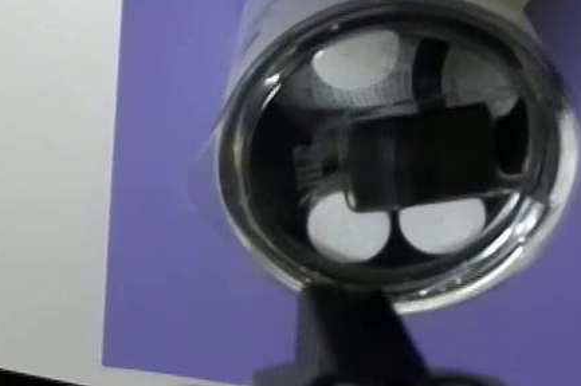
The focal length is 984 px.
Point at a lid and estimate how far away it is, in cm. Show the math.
Pixel: (279, 144)
Edge pixels: (223, 114), (573, 183)
Size in the image = √((573 − 223)² + (183 − 114)²) = 357 px
Actual size ≈ 8.4 cm
Distance = focal length × actual size / size in the image = 984 × 8.4 / 357 = 23.2 cm
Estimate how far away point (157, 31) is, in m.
0.325
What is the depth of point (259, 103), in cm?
23.1
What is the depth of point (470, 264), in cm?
25.0
